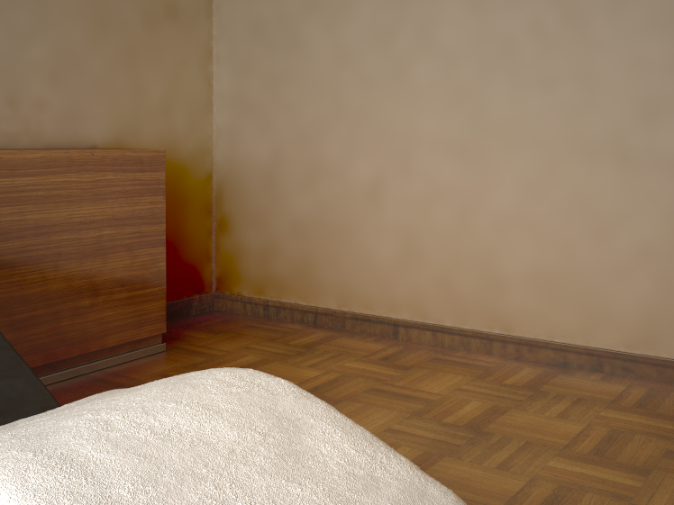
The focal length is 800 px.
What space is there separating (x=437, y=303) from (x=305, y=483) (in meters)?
2.56

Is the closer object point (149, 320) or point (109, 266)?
point (109, 266)

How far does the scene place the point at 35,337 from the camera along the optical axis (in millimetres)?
2991

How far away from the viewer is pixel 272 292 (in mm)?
4215

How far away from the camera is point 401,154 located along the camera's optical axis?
3.70 meters

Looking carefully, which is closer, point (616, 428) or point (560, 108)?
point (616, 428)

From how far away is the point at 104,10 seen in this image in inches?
143

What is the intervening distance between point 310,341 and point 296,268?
485mm

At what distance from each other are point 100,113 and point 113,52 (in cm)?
31

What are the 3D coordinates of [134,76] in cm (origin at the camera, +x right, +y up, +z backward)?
(-99, 87, -382)

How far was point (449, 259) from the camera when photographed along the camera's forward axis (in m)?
3.63

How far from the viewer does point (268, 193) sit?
164 inches

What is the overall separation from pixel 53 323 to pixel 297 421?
2.01 m

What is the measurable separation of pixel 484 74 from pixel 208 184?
167 cm

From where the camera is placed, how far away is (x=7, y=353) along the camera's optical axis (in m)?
1.87

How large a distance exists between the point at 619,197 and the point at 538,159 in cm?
36

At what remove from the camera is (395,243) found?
3.77 metres

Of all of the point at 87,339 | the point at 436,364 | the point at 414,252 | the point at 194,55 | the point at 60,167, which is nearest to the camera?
the point at 60,167

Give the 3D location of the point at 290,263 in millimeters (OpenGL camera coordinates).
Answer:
(-240, -53, -4130)

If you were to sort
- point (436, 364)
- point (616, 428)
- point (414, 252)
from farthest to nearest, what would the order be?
point (414, 252) → point (436, 364) → point (616, 428)

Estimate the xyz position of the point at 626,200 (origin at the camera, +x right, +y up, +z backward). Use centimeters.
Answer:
(114, 21, -317)

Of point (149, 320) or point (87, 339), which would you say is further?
point (149, 320)

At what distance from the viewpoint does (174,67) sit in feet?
13.2
